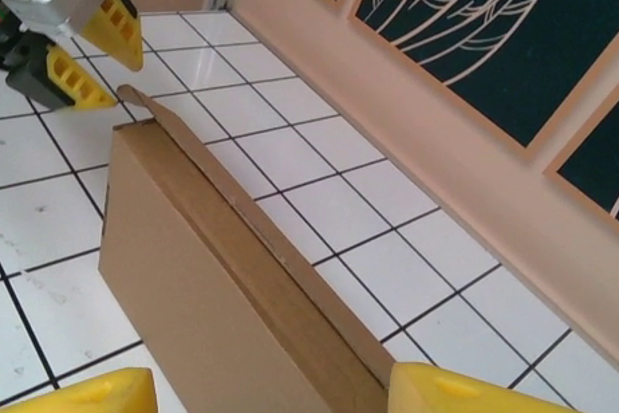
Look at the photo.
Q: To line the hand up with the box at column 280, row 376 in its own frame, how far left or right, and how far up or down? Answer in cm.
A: You'd move 0.8 cm to the right and 13.4 cm down.
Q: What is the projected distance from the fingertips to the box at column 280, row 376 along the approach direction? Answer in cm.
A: About 13.8 cm, forward only.
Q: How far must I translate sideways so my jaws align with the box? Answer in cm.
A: Something like 0.8 cm to the right.
